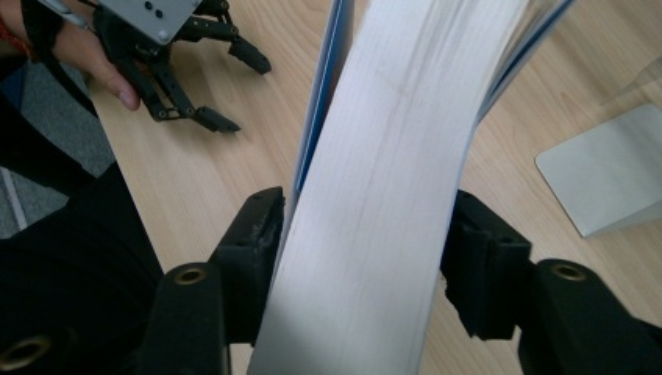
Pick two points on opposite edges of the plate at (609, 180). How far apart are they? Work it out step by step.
Actual size ≈ 9.5 cm
Edges: (593, 126), (638, 223)
Size in the image = √((638 − 593)² + (223 − 126)²) = 107 px
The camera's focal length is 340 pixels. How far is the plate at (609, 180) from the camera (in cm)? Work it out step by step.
Depth = focal length × actual size / size in the image = 340 × 9.5 / 107 = 30.2 cm
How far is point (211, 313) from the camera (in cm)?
5.6
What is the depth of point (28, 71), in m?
1.124
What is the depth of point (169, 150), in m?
0.330
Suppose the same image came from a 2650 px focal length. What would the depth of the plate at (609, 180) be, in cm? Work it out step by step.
Depth = focal length × actual size / size in the image = 2650 × 9.5 / 107 = 235.3 cm
